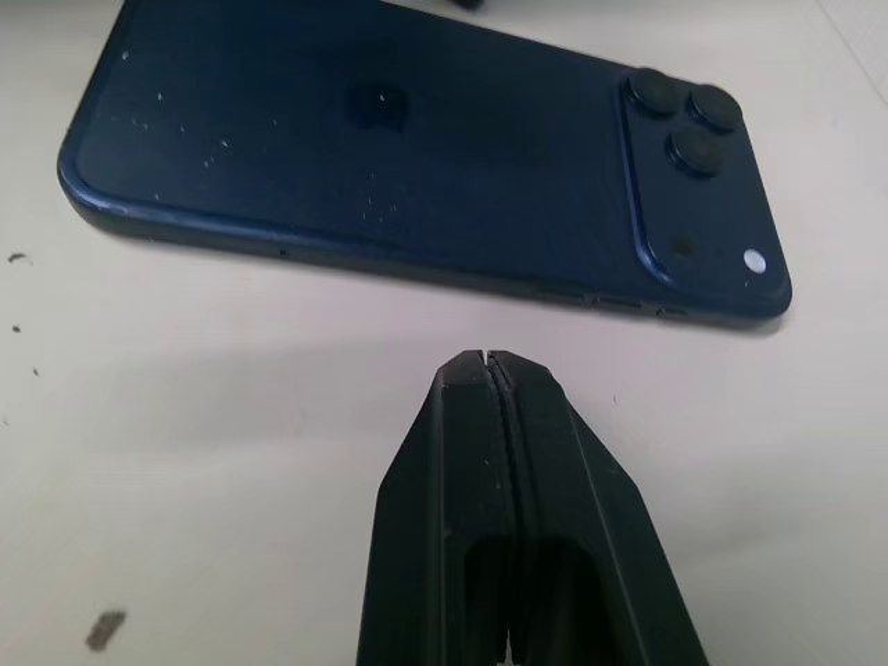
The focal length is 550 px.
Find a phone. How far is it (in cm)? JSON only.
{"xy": [365, 135], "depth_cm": 13.0}
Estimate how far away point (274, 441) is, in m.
0.106
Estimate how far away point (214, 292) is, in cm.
11.7
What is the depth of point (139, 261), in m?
0.117
